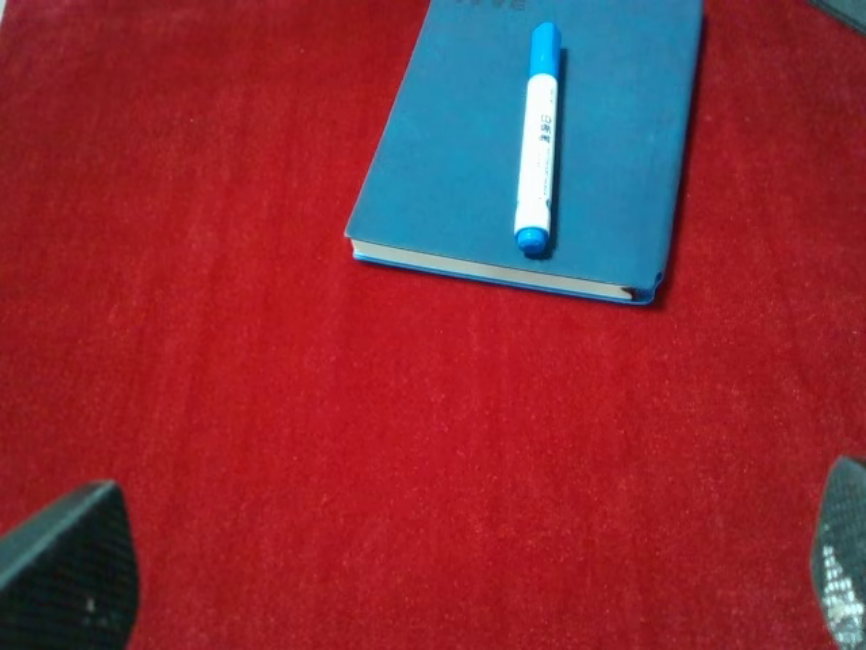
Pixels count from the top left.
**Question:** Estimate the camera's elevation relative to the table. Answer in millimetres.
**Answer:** It's 342 millimeters up.

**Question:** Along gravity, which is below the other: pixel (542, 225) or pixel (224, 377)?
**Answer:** It's pixel (224, 377).

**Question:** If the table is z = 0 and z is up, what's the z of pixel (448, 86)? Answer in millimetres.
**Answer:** It's 19 millimeters up.

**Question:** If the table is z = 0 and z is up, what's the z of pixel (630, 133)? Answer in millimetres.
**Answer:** Its height is 16 millimeters.

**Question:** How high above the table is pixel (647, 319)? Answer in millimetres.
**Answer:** Its height is 0 millimeters.

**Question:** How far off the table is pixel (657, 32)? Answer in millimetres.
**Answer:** It's 16 millimeters up.

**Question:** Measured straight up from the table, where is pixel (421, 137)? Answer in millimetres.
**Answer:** Its height is 19 millimeters.

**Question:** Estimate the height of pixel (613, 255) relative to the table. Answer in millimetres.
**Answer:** It's 16 millimeters up.

